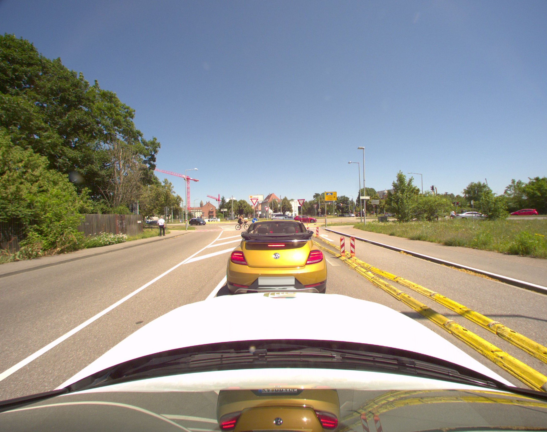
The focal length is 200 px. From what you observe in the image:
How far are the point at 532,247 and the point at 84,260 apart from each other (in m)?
16.0

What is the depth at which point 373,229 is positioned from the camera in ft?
51.9

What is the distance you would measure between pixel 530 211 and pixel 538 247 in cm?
5440

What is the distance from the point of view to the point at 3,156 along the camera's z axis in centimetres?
998

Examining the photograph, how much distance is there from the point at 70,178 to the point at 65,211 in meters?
6.93

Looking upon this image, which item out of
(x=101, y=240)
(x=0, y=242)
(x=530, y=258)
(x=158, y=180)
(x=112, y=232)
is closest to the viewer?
(x=530, y=258)

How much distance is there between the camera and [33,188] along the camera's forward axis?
10.7m

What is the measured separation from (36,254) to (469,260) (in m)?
16.5

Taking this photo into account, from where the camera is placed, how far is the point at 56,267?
7349 millimetres

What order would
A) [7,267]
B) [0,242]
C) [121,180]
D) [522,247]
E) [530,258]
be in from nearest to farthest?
[530,258] < [522,247] < [7,267] < [0,242] < [121,180]

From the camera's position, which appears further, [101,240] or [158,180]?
[158,180]

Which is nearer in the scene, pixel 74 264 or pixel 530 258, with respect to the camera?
pixel 530 258

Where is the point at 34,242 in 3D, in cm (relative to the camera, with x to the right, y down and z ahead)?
(-1095, 123, 923)

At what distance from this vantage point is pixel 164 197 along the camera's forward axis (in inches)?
1400

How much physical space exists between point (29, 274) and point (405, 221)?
2704 centimetres

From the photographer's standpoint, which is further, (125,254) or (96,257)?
(125,254)

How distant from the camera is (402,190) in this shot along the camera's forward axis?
23557 mm

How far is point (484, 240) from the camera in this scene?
7.69m

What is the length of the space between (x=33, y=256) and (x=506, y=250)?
1845 cm

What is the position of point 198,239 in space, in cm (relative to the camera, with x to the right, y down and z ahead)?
(-585, 185, 1526)

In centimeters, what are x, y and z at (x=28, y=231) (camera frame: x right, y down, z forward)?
(-1117, 75, 918)

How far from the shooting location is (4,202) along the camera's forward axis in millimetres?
10273

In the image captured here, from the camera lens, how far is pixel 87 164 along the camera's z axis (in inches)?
645
